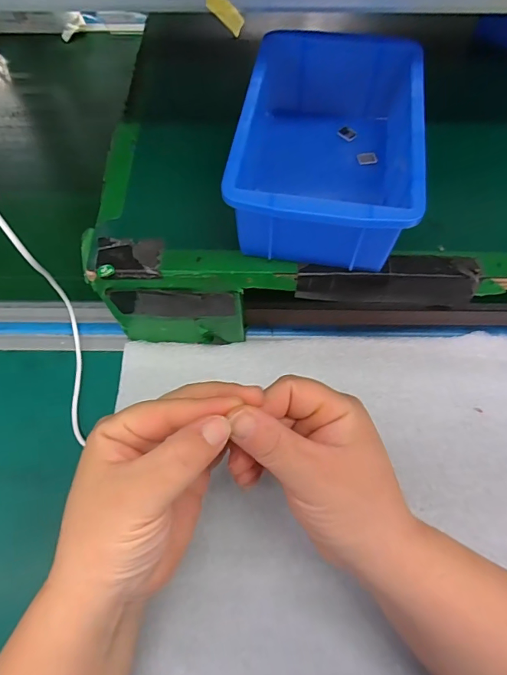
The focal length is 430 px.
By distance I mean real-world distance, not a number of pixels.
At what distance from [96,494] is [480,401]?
0.890 ft

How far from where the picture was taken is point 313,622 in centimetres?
25.6

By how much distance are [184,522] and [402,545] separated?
0.363ft

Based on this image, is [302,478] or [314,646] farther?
[314,646]

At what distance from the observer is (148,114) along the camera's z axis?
31.7 centimetres

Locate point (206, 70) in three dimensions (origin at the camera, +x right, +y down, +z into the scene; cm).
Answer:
(-3.8, -21.5, 34.4)

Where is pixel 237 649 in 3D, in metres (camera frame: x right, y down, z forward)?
(-0.010, 0.184, 0.252)

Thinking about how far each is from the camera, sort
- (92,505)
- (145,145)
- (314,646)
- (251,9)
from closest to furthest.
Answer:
(92,505)
(314,646)
(145,145)
(251,9)

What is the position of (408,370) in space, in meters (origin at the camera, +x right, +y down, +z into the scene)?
(0.118, 0.025, 0.326)

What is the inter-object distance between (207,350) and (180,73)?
222 millimetres

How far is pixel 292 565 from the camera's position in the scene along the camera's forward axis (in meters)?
0.269

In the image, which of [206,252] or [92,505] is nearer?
[92,505]

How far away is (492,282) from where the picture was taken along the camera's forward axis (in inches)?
9.84

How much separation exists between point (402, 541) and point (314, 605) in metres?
0.092

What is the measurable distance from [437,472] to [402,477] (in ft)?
0.082

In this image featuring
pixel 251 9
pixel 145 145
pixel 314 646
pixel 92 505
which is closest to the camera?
pixel 92 505

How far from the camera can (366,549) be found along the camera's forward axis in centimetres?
20.2

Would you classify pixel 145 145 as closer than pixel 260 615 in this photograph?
No

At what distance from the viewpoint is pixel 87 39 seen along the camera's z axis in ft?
1.782

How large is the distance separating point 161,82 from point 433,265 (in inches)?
9.96

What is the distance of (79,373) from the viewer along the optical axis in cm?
33.6

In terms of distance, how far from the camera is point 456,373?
0.327m

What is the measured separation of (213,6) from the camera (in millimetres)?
239
